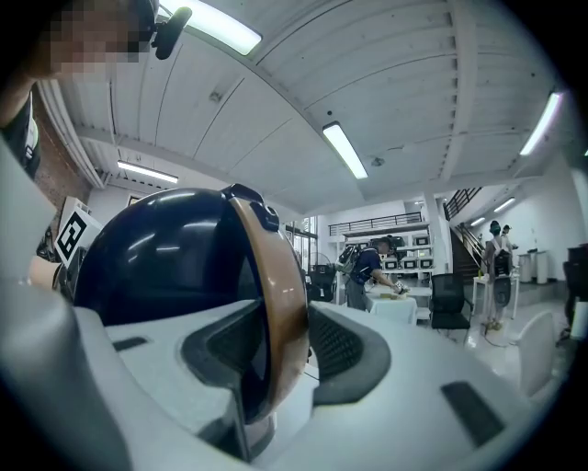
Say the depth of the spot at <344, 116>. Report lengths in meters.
approx. 1.331 meters
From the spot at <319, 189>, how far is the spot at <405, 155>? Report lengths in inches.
approx. 74.8 inches
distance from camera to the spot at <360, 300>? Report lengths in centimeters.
approx. 192.2 centimeters
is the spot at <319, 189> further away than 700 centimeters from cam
no
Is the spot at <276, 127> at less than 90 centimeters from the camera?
no
